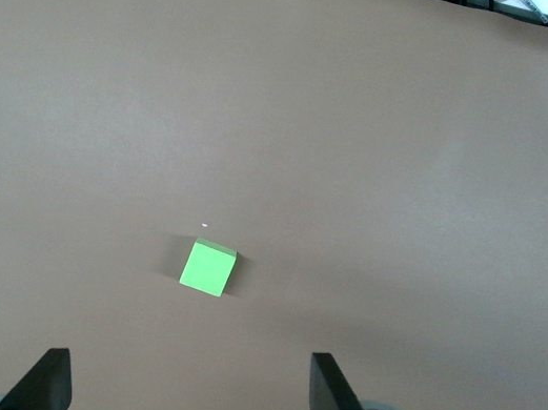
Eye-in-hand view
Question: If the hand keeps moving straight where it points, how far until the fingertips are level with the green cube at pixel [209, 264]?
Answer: 15.3 inches

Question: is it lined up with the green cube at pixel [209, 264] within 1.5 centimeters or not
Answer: no

